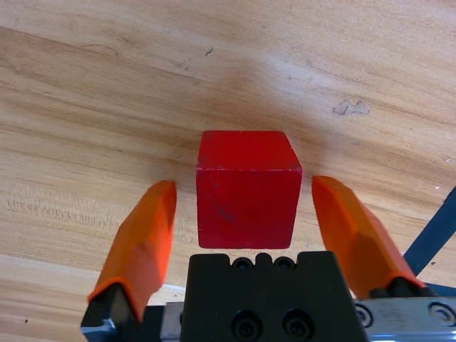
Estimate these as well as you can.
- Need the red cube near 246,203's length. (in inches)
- Best guess, 2.1 inches.
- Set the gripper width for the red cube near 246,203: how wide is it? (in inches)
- It's about 1.5 inches across.
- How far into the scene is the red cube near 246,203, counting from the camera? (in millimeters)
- Depth: 108 millimeters.
